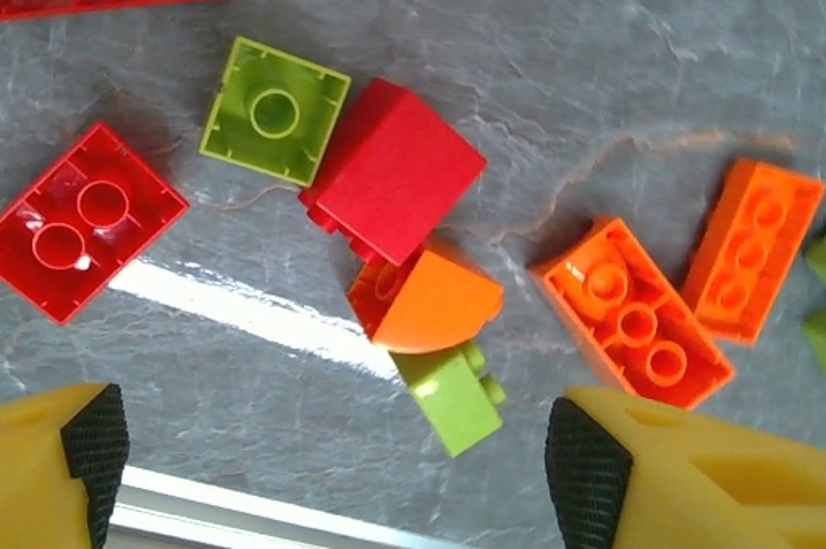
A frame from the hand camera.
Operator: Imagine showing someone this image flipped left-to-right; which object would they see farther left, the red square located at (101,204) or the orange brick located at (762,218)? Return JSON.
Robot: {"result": "the orange brick"}
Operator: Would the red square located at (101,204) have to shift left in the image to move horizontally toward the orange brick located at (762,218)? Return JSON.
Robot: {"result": "no"}
